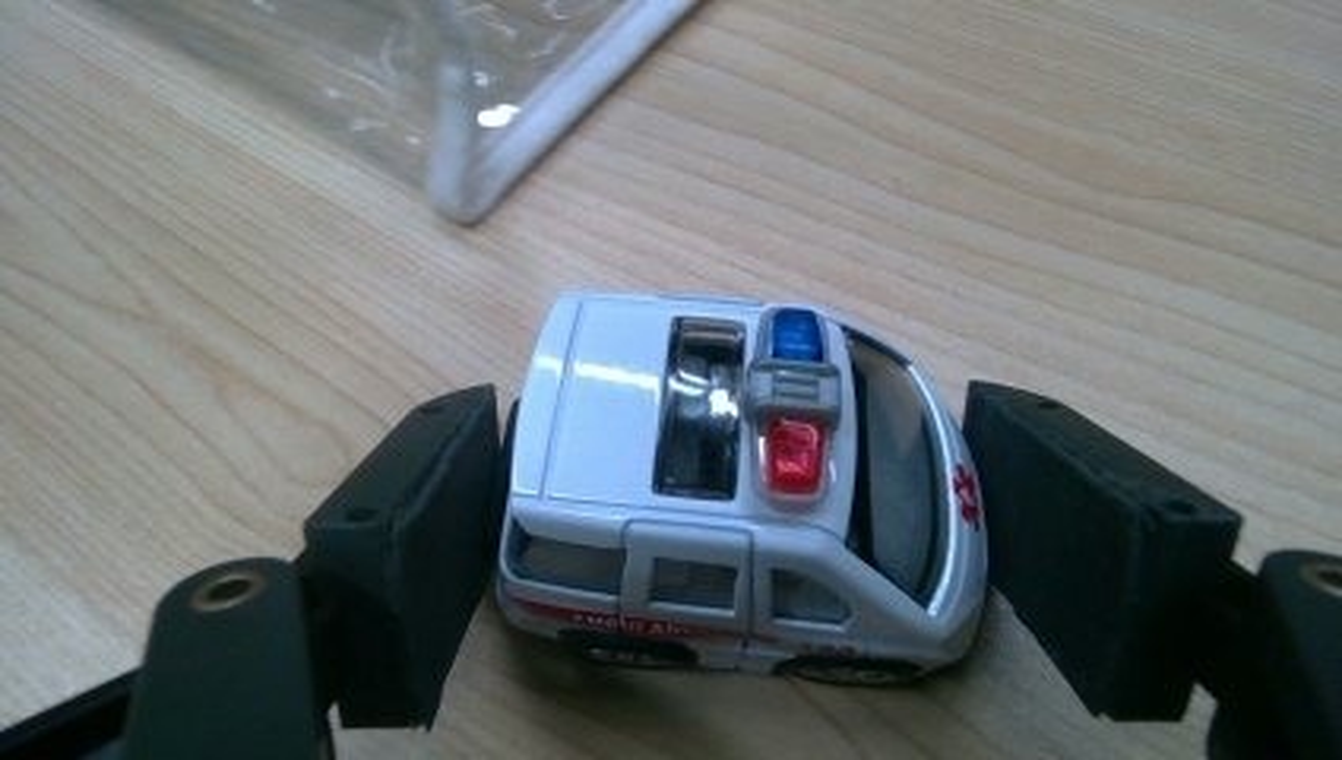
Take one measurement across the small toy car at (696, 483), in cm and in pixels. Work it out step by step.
True size ~ 5.4 cm
Endpoints: (511, 467), (978, 508)
Size in pixels = sqrt((978 - 511)**2 + (508 - 467)**2) = 469 px
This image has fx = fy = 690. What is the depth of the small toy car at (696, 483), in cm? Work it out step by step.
Distance = focal length * true size / size in pixels = 690 * 5.4 / 469 = 7.9 cm
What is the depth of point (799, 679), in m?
0.09
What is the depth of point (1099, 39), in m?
0.17
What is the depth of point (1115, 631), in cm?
6.3
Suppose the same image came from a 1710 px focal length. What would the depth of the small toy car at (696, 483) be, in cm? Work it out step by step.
Distance = focal length * true size / size in pixels = 1710 * 5.4 / 469 = 19.7 cm
